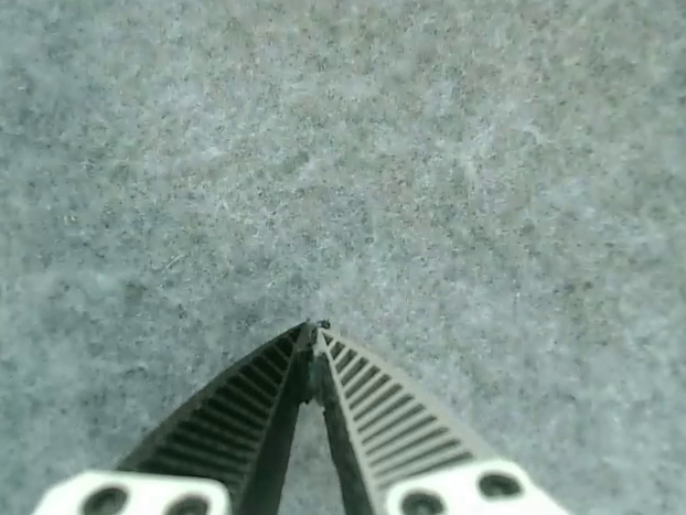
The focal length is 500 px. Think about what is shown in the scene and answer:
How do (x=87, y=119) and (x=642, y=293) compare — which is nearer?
(x=642, y=293)

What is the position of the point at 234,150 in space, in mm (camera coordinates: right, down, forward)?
(-32, -31, 146)

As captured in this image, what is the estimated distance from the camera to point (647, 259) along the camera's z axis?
13.0 cm

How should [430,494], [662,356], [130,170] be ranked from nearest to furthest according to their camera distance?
[430,494], [662,356], [130,170]

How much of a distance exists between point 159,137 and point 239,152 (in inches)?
0.99

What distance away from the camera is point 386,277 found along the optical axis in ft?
0.451

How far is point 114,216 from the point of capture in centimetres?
14.7

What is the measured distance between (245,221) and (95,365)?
6.0 centimetres

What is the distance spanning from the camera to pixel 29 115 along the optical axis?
0.153 meters

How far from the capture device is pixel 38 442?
14.3 centimetres

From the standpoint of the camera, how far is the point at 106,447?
0.141 metres

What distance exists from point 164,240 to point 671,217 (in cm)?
13.8

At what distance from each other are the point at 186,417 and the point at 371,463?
0.034 m

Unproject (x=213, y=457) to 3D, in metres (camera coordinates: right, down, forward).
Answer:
(-0.022, 0.033, 0.084)

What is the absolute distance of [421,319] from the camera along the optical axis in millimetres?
135

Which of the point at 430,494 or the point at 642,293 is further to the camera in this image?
the point at 642,293

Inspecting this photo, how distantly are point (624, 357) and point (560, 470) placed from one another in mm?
33

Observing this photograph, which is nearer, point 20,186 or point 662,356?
point 662,356

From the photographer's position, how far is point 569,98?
0.449ft

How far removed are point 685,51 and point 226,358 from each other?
151mm

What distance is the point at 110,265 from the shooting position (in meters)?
0.146

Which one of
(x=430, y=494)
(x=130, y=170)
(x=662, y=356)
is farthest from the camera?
(x=130, y=170)

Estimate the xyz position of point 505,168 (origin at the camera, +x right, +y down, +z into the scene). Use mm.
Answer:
(45, -24, 137)
